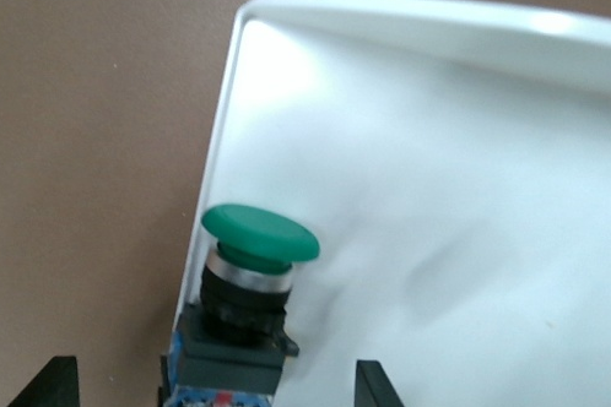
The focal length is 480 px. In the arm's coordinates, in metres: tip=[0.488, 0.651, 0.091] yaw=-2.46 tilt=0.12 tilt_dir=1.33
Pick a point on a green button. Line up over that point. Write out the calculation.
Green button: pixel (236, 326)
Going straight down, the gripper lands at: (220, 371)
Offset right in the picture ≈ 0.005 m
Offset up in the picture ≈ 0.016 m
Picture right, in the arm's axes = (cos(yaw), sin(yaw)) = (cos(-2.46), sin(-2.46)) = (-0.777, -0.630)
Picture up, in the arm's axes = (-sin(yaw), cos(yaw)) = (0.630, -0.777)
Move = offset right · picture right + offset up · picture up = 0.005 · (-0.777, -0.630) + 0.016 · (0.630, -0.777) = (0.006, -0.016) m
Goal = tip + move = (0.488, 0.651) + (0.006, -0.016) = (0.494, 0.635) m
Distance to move = √(0.006² + (-0.016)²) = 0.017 m
Lined up before the move (within 0.02 m)? 0.017 < 0.02, so yes
